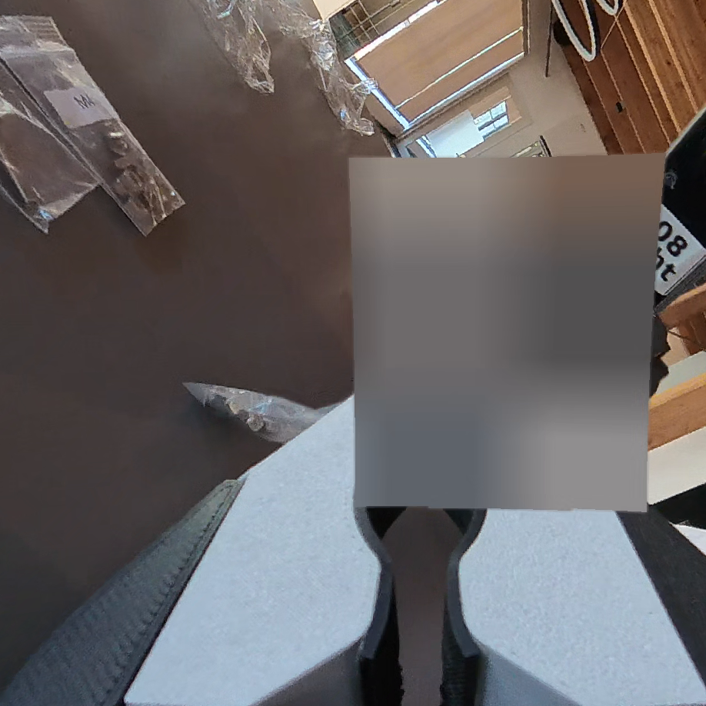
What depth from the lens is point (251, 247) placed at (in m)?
0.266

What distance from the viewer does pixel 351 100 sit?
0.572 meters

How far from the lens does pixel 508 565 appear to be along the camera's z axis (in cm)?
7.6

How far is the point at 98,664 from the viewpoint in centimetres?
7.0

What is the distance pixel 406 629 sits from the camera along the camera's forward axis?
0.220 meters
